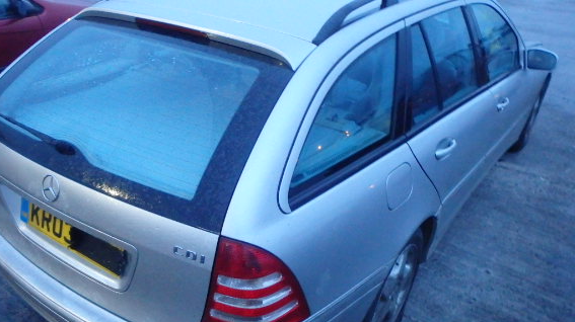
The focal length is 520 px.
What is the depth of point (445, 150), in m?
2.139
